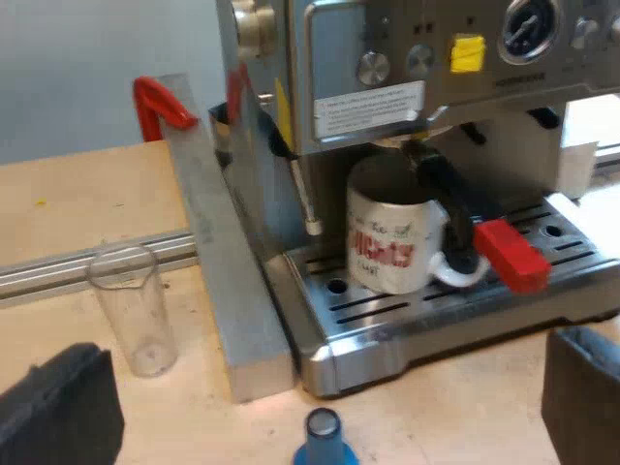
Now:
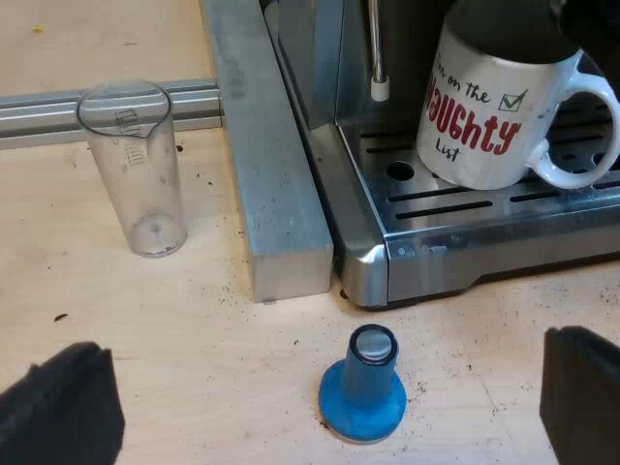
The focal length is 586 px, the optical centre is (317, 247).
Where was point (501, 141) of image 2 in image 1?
[404, 258]
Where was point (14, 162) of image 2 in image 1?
[31, 314]
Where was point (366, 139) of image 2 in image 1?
[310, 264]
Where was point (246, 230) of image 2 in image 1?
[222, 346]
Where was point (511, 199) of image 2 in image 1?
[423, 298]
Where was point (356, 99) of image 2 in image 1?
[298, 235]
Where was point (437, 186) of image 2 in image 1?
[367, 294]
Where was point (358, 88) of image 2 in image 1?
[298, 227]
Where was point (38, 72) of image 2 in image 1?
[44, 237]
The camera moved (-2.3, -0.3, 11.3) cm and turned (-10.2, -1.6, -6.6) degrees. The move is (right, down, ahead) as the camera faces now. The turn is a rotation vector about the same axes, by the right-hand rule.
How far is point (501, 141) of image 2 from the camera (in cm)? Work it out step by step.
Match in image 1: (404, 258)
Lens distortion: small
With the camera's turn undone = (404, 258) rotated by (10.2, 1.6, 6.6) degrees = (426, 164)
Disparity in x = 426 - 501 = -75 px
Pixels from centre = 426 - 317 = 109 px
Depth = (focal length * move right - pixels from centre * move ahead) / disparity = (586 * (-2.3) - 109 * 11.3) / (-75) = (-1347.8 - 1231.7) / (-75) = -2579.5 / (-75) = 34.4 cm
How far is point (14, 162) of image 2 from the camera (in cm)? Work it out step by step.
Match in image 1: (31, 314)
Lens distortion: small
With the camera's turn undone = (31, 314) rotated by (10.2, 1.6, 6.6) degrees = (51, 177)
Disparity in x = 51 - 14 = 37 px
Pixels from centre = 51 - 317 = -266 px
Depth = (focal length * move right - pixels from centre * move ahead) / disparity = (586 * (-2.3) - (-266) * 11.3) / 37 = (-1347.8 - (-3005.8)) / 37 = 1658 / 37 = 44.8 cm
